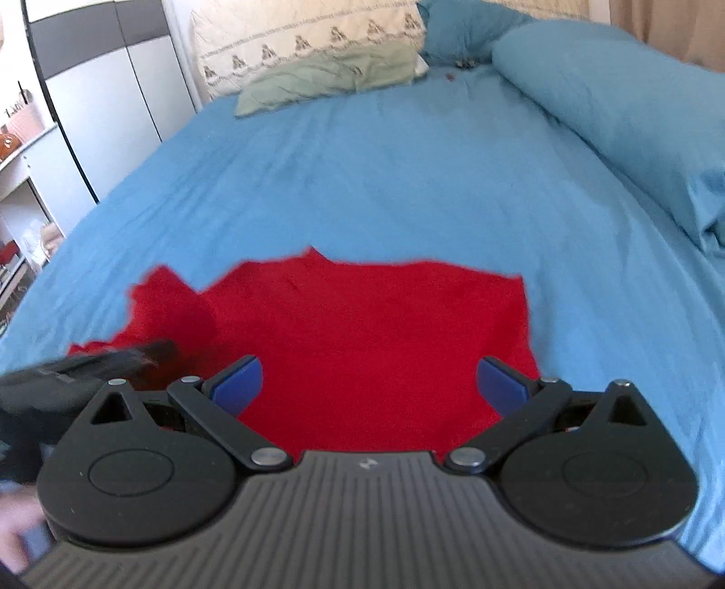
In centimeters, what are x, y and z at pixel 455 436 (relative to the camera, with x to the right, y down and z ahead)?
(5.8, 9.8, 20.9)

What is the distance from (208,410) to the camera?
7.3 cm

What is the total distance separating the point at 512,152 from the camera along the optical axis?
0.507 meters

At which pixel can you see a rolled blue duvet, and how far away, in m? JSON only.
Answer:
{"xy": [625, 113], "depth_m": 0.337}

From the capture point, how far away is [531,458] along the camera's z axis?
0.055 meters

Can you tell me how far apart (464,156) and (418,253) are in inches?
10.49

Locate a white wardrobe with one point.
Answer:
[108, 104]

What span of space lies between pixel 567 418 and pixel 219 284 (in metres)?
0.367

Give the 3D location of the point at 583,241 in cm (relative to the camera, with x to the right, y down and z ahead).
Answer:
(24.0, -5.9, 32.3)

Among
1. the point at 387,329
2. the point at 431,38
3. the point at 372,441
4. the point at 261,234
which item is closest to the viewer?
the point at 372,441

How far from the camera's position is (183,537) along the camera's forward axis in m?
0.036

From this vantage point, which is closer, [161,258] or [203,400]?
[203,400]

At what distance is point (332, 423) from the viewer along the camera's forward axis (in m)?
0.233

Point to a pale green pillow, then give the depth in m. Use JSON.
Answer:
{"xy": [330, 76], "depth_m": 0.901}

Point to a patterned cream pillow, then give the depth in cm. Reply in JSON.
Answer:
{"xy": [308, 36], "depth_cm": 105.0}

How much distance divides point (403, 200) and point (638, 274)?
1.025 feet

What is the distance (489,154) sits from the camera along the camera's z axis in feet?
1.674

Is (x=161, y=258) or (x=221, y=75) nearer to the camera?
(x=161, y=258)

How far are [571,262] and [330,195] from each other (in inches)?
13.68

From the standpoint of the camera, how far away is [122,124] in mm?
910

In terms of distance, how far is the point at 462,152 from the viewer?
53.0cm
